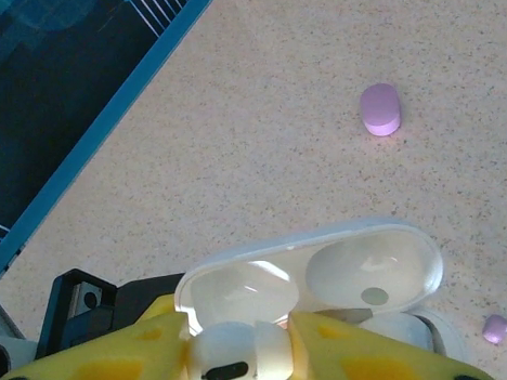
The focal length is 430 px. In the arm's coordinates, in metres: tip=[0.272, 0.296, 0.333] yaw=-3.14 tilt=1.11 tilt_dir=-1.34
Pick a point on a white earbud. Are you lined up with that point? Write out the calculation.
White earbud: pixel (236, 365)
Going straight down, the gripper lands at: (238, 333)
Gap right in the image ≈ 0.004 m
Gap up in the image ≈ -0.009 m
Image right, in the arm's axes = (cos(yaw), sin(yaw)) = (cos(-3.14), sin(-3.14)) = (-1.000, -0.002)
Image up, in the arm's axes = (-sin(yaw), cos(yaw)) = (0.002, -1.000)
Move = gap right · image right + gap up · image up = 0.004 · (-1.000, -0.002) + (-0.009) · (0.002, -1.000) = (-0.004, 0.009) m
Goal = tip + move = (0.272, 0.296) + (-0.004, 0.009) = (0.268, 0.305) m
Distance to move = √((-0.004)² + 0.009²) = 0.010 m
Lined up (within 0.02 m)? 0.010 < 0.02, so yes
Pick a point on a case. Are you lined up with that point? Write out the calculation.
Case: pixel (317, 275)
Going straight down, the gripper lands at: (238, 333)
Gap right in the image ≈ 0.019 m
Gap up in the image ≈ 0.010 m
Image right, in the arm's axes = (cos(yaw), sin(yaw)) = (cos(-3.14), sin(-3.14)) = (-1.000, -0.002)
Image up, in the arm's axes = (-sin(yaw), cos(yaw)) = (0.002, -1.000)
Move = gap right · image right + gap up · image up = 0.019 · (-1.000, -0.002) + 0.010 · (0.002, -1.000) = (-0.019, -0.010) m
Goal = tip + move = (0.272, 0.296) + (-0.019, -0.010) = (0.253, 0.286) m
Distance to move = √((-0.019)² + (-0.010)²) = 0.021 m
Lined up (within 0.02 m)? 0.021 ≥ 0.02, so no
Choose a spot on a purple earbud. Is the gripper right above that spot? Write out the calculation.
Purple earbud: pixel (498, 328)
Going straight down, the gripper lands at: (238, 333)
Gap right in the image ≈ 0.084 m
Gap up in the image ≈ 0.063 m
Image right, in the arm's axes = (cos(yaw), sin(yaw)) = (cos(-3.14), sin(-3.14)) = (-1.000, -0.002)
Image up, in the arm's axes = (-sin(yaw), cos(yaw)) = (0.002, -1.000)
Move = gap right · image right + gap up · image up = 0.084 · (-1.000, -0.002) + 0.063 · (0.002, -1.000) = (-0.084, -0.063) m
Goal = tip + move = (0.272, 0.296) + (-0.084, -0.063) = (0.188, 0.233) m
Distance to move = √((-0.084)² + (-0.063)²) = 0.105 m
Lined up (within 0.02 m)? 0.105 ≥ 0.02, so no
